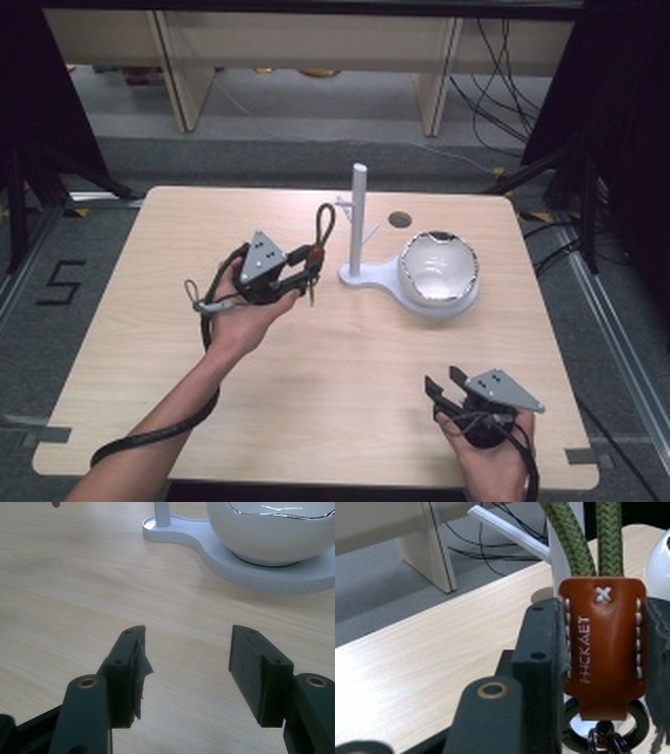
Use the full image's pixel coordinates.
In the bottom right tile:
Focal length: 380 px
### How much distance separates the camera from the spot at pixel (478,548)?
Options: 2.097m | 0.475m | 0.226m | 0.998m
2.097m

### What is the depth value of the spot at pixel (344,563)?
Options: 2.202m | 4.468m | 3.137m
2.202m

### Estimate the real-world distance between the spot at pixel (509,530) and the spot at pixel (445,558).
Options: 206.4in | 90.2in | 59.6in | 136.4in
59.6in

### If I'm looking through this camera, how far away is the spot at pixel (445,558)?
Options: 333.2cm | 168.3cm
168.3cm

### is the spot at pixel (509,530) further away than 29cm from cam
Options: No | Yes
No

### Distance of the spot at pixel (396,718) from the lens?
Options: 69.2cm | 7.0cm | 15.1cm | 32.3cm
32.3cm

